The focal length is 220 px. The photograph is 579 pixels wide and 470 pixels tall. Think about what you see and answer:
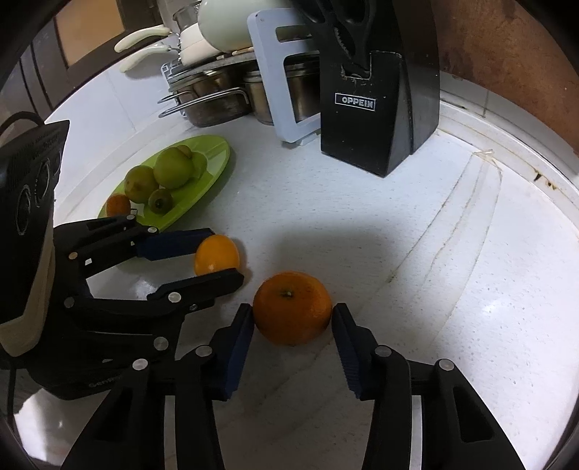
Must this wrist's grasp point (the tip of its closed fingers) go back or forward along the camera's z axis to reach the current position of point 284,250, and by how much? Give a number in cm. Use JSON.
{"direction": "forward", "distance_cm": 3.6}

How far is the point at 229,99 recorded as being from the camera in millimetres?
321

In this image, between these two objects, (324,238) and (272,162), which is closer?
(324,238)

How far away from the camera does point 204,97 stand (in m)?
0.294

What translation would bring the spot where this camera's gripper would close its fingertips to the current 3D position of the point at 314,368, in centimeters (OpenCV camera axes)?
(1.1, 3.2, -1.6)

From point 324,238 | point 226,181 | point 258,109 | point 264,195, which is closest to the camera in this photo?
point 324,238

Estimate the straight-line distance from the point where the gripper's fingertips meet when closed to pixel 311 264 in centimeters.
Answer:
3.8

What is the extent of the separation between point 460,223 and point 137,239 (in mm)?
249

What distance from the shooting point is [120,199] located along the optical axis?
0.209m

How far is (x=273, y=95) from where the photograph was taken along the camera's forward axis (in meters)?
0.183

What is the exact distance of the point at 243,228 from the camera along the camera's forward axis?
0.185m

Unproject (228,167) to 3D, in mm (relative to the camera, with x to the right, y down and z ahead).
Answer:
(-77, -98, 249)

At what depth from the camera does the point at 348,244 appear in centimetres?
15.8

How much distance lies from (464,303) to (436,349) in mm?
40

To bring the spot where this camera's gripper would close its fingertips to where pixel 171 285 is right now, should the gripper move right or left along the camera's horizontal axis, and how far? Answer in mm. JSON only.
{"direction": "left", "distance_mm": 66}

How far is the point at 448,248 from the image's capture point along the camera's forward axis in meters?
0.139

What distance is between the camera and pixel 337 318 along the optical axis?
4.16 inches

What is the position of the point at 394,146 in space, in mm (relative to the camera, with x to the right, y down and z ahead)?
(89, -89, 166)

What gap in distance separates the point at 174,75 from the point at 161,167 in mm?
290

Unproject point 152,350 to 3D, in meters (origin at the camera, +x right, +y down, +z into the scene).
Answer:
(-0.060, 0.044, 0.074)

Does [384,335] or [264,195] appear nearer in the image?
[384,335]

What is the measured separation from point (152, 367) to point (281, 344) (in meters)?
0.064

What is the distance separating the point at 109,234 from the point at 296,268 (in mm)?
140

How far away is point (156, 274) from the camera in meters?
0.174

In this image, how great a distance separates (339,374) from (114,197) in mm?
296

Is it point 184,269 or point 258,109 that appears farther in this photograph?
point 258,109

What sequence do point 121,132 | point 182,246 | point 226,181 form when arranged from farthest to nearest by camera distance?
1. point 121,132
2. point 226,181
3. point 182,246
